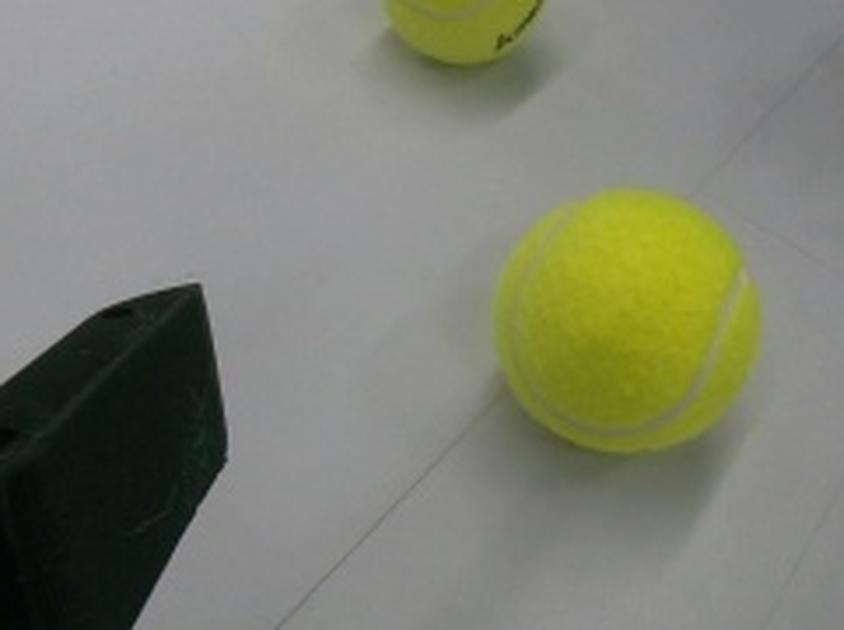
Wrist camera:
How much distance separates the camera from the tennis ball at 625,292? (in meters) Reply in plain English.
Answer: Measured from the camera, the tennis ball at 625,292 is 0.164 m away.
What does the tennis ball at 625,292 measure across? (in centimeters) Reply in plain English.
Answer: In reality, the tennis ball at 625,292 is 6.2 cm wide.
